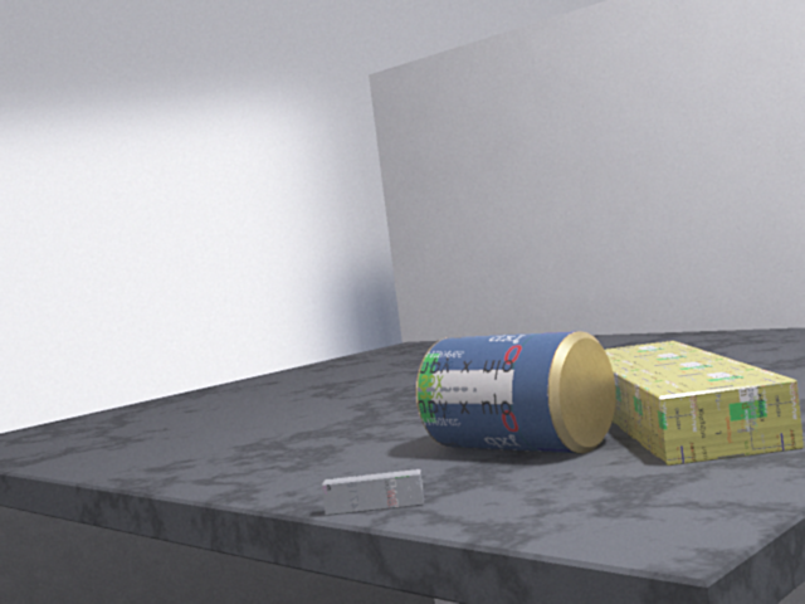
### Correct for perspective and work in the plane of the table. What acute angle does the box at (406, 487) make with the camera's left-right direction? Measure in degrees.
3 degrees.

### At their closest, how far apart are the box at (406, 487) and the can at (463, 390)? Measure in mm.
83 millimetres.

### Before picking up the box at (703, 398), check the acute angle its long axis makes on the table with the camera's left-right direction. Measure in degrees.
90 degrees.

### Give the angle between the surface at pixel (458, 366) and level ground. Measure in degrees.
53 degrees.

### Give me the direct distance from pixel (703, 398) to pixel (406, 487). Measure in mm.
170 millimetres.

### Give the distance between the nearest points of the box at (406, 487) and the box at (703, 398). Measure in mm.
136 millimetres.

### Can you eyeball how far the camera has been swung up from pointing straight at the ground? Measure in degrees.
87 degrees.

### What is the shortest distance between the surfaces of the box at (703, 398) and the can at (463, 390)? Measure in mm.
7 millimetres.

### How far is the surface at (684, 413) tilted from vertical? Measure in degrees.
0 degrees.

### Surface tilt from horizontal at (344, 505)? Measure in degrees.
89 degrees.

